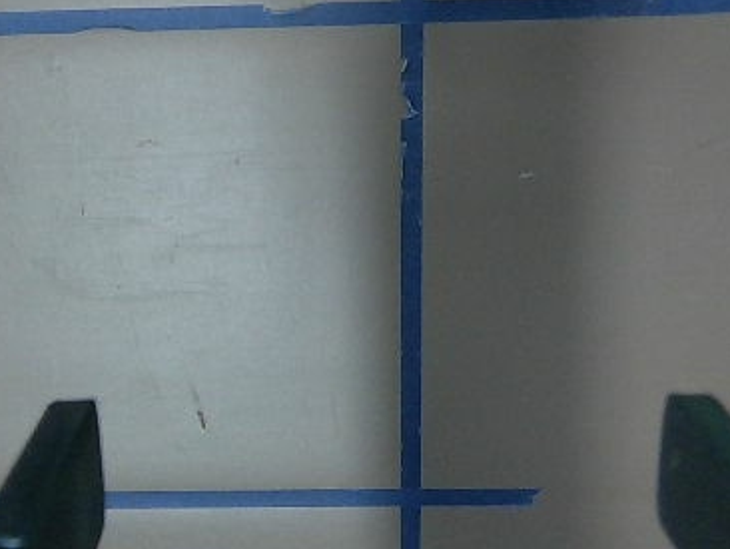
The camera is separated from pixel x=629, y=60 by 40.3cm.
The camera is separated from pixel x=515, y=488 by 47.5cm.
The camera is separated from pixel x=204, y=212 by 42.1cm.
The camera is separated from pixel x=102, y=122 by 40.5cm.
